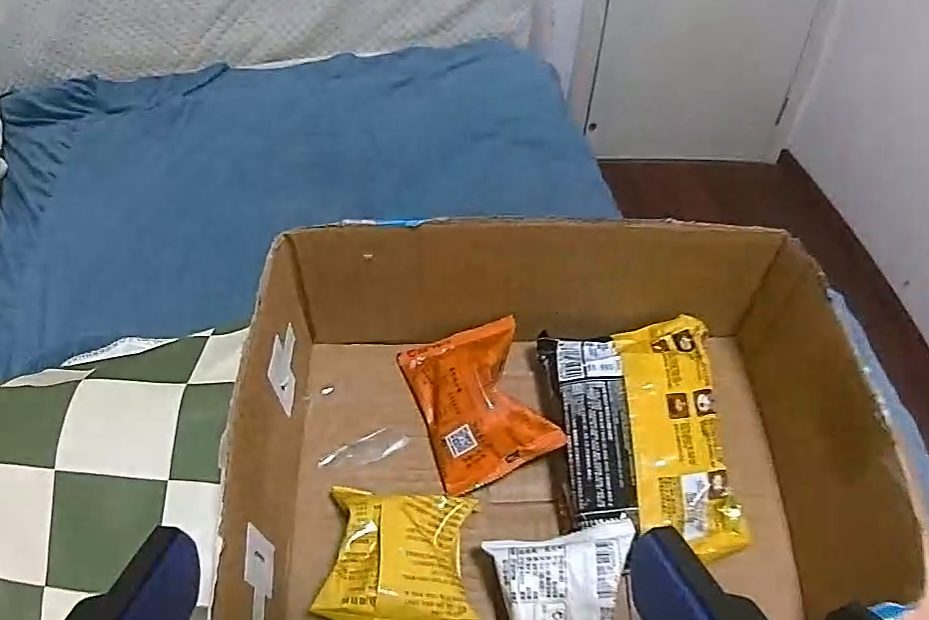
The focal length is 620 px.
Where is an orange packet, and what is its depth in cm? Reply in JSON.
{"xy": [482, 433], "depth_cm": 36.2}
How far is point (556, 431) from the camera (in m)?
0.365
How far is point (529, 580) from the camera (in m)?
0.305
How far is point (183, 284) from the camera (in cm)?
95.6
